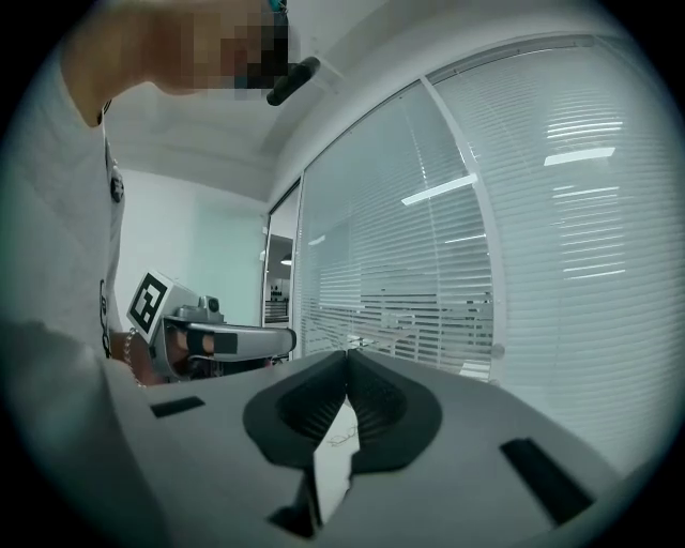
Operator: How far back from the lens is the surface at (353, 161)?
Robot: 79.6 centimetres
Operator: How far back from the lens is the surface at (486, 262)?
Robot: 34.0 centimetres
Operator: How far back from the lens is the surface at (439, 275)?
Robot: 43.9 centimetres
